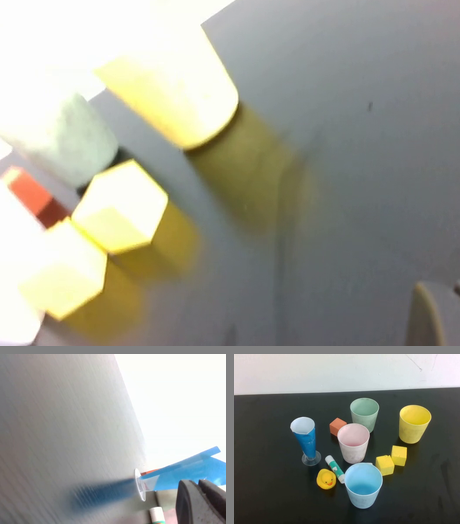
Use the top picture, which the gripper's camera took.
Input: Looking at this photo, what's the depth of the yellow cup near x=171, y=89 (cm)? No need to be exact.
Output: about 34 cm
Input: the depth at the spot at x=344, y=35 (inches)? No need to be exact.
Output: about 14 in
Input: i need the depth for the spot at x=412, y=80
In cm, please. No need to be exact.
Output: about 27 cm
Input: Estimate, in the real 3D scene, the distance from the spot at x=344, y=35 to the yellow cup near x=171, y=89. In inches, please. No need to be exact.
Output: about 5 in
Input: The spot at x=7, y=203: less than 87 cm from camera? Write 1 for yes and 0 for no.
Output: 1
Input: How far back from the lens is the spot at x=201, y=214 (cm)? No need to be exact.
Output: about 30 cm
